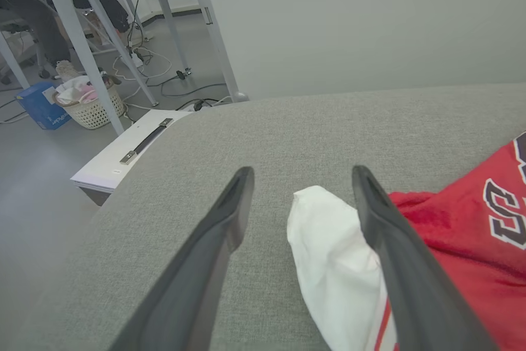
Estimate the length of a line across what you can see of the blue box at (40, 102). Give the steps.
Actual size ≈ 21.0 cm
Edge pixels: (32, 86), (55, 128)
Apparent size = √((55 − 32)² + (128 − 86)²) = 48 px
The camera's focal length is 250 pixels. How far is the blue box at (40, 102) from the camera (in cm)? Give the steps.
Distance = focal length × actual size ÷ apparent size = 250 × 21.0 ÷ 48 = 109.4 cm
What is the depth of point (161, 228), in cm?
24.6
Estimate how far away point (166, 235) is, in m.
0.238
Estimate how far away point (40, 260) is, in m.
0.700
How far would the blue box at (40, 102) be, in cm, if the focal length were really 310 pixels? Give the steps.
Distance = focal length × actual size ÷ apparent size = 310 × 21.0 ÷ 48 = 135.6 cm
